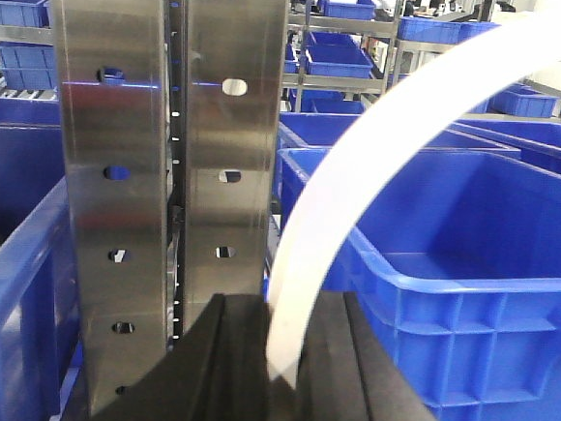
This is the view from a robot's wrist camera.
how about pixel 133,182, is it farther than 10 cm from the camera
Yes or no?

Yes

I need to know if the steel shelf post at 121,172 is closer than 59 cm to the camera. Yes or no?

Yes

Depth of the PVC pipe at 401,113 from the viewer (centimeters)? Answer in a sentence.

The estimated depth of the PVC pipe at 401,113 from the camera is 8.8 cm.

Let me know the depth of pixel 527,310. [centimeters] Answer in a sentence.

In camera coordinates, pixel 527,310 has a depth of 28.5 cm.

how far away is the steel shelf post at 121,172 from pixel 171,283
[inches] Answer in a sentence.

The 3D distance between pixel 171,283 and the steel shelf post at 121,172 comes to 2.8 in.

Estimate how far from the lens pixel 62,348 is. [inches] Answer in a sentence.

The range from the camera to pixel 62,348 is 12.6 in.

